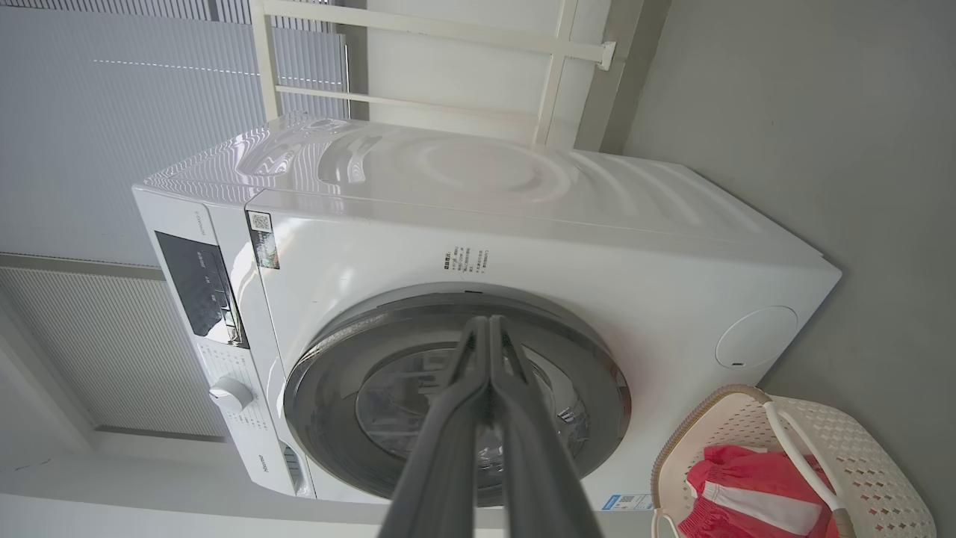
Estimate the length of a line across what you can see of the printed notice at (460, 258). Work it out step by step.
True span ~ 4.6 cm
Edges: (445, 257), (487, 262)
Span in the image = sqrt((487 - 445)**2 + (262 - 257)**2) = 42 px
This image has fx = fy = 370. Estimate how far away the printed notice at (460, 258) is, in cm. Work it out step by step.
Distance from the camera = focal length * true span / span in the image = 370 * 4.6 / 42 = 40.5 cm
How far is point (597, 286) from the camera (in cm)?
41.6
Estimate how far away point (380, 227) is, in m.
0.383
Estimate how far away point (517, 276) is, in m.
0.408
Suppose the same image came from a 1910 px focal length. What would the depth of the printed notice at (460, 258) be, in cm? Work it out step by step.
Distance from the camera = focal length * true span / span in the image = 1910 * 4.6 / 42 = 209.2 cm
